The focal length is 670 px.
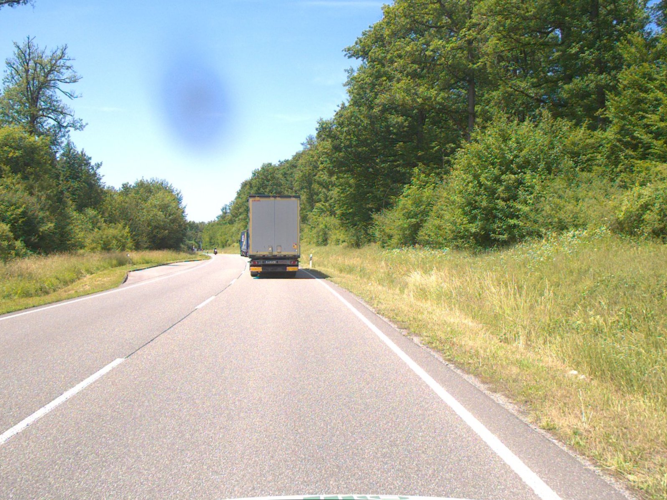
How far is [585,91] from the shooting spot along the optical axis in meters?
36.7

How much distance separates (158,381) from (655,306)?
8.50 m

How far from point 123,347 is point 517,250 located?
15870 mm

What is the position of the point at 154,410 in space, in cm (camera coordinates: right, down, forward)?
(-168, 143, 629)

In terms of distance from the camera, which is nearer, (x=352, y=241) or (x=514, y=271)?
(x=514, y=271)

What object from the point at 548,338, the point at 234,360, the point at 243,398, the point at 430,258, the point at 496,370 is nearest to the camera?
the point at 243,398

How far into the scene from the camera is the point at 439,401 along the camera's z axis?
6.75m

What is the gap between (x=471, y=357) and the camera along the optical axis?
9344 mm

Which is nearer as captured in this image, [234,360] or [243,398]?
[243,398]

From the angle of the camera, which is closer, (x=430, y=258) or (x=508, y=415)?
(x=508, y=415)

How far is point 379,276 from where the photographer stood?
29.4 meters

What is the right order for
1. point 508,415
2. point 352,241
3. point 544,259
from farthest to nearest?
point 352,241 > point 544,259 > point 508,415

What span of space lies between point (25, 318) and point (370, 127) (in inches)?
2192

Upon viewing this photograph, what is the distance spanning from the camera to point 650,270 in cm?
1417

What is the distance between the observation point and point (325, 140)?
2863 inches

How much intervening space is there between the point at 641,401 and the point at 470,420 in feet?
8.55

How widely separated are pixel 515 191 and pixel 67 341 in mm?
20411

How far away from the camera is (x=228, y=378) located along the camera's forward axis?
789cm

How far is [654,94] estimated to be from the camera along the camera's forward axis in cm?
2446

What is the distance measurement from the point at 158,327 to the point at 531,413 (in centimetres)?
837

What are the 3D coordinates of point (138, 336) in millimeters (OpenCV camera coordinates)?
(-3354, 1412, 11497)

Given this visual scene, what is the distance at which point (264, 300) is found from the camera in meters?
19.2

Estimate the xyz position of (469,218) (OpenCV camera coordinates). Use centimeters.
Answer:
(587, -130, 2917)
